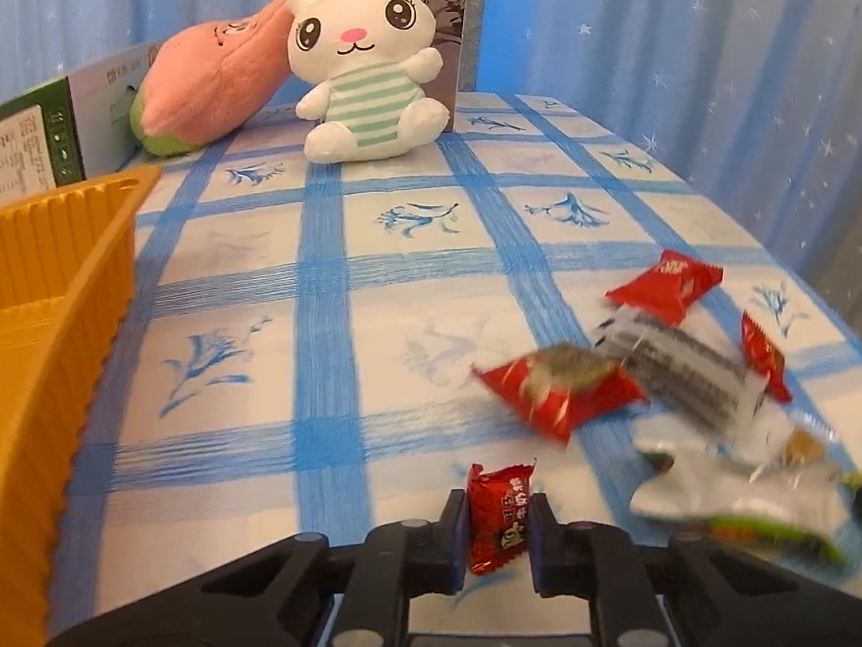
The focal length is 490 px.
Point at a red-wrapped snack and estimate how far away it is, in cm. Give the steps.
Location: (497, 495)
Edge pixels: (497, 568), (500, 470)
Size in the image = √((500 - 497)² + (568 - 470)²) = 98 px
Physical size ≈ 3.1 cm
Distance = focal length · physical size / size in the image = 490 · 3.1 / 98 = 15.5 cm
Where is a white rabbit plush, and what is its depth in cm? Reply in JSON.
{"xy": [359, 44], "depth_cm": 29.4}
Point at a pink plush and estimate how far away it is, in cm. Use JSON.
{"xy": [211, 77], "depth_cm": 31.7}
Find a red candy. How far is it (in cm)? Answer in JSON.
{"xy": [761, 353], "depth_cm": 23.6}
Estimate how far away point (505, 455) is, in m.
0.194
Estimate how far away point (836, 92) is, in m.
0.577
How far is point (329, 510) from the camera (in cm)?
16.6
